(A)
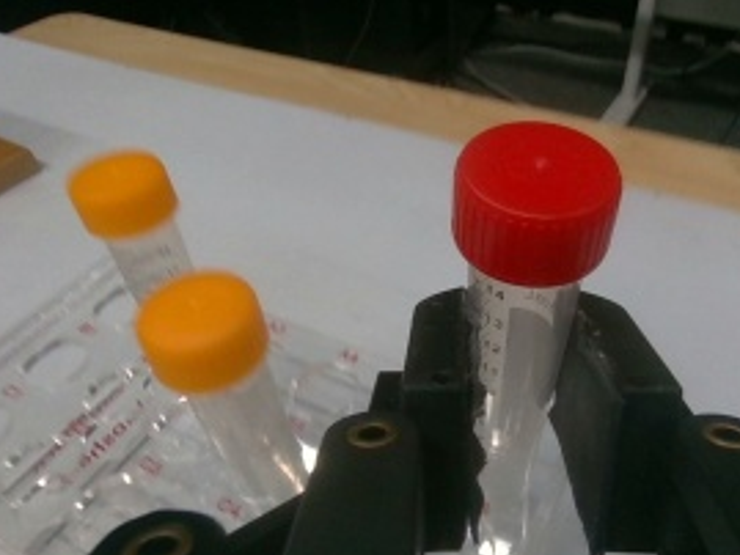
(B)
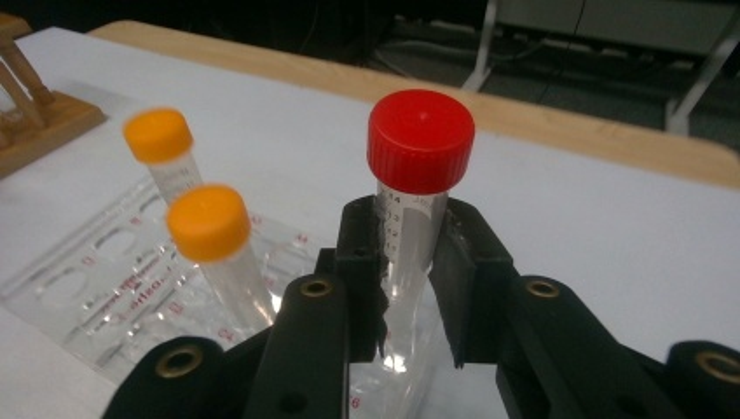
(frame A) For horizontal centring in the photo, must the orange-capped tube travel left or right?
right
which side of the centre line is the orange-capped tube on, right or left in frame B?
left
